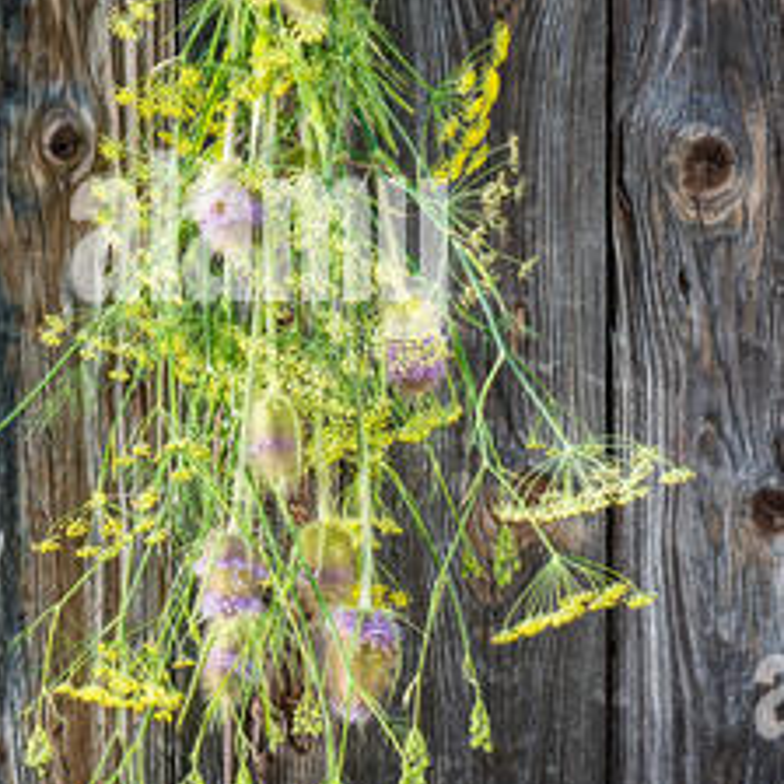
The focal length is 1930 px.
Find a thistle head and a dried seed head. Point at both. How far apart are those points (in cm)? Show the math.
Thistle head: pixel (414, 344), depth ≈ 108.4 cm
Dried seed head: pixel (274, 442), depth ≈ 107.8 cm
Difference in the image plane ≈ 9.6 cm
Depth difference = 108.4 - 107.8 = 0.6 cm
Straight-line distance = √(difference in the image plane² + depth difference²) = √(9.6² + 0.6²) = 9.6 cm
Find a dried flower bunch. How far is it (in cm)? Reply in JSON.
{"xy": [292, 358], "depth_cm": 110.4}
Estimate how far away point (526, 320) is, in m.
1.412
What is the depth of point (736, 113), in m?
1.422
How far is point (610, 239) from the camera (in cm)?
141.5
